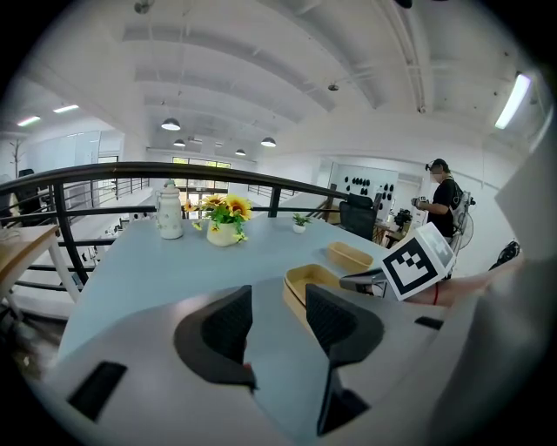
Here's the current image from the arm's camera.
the depth at the surface at (280, 273)? Don't use digits. Thirty-four centimetres.
How far back from the lens is the surface at (360, 239)? Don't use digits. Seventy-three centimetres.
Does the surface at (263, 168) sit beyond the 390 centimetres mark from the camera? Yep.
How far back from the lens is the surface at (324, 118)? Don't use digits. Three hundred fifty-one centimetres.
So how far away from us is the surface at (348, 138) in this picture? Don't use digits. Three hundred eleven centimetres.
Which has the larger distance to the camera, the surface at (222, 125) or the surface at (250, 101)? The surface at (222, 125).
The surface at (263, 168) from the surface at (222, 125), distance? Don't use digits. Two hundred sixty-nine centimetres.
How far off is the surface at (324, 118) from the surface at (280, 273)? Don't use digits. Four hundred ninety-eight centimetres.
